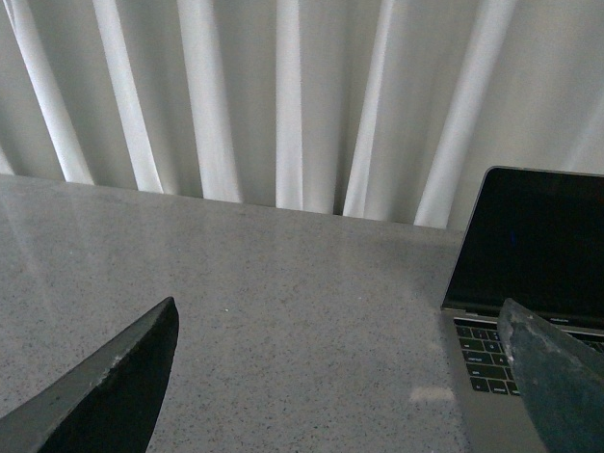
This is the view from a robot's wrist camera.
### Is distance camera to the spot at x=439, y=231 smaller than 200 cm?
yes

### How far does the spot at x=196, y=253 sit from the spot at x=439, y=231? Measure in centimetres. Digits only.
41

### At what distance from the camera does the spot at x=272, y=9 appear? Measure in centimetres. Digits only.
56

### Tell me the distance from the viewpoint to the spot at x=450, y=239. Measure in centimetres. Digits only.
66

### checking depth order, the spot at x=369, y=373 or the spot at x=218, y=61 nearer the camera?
spot at x=369, y=373

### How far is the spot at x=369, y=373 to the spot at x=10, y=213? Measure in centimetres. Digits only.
66

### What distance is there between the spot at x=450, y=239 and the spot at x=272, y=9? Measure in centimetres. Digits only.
46

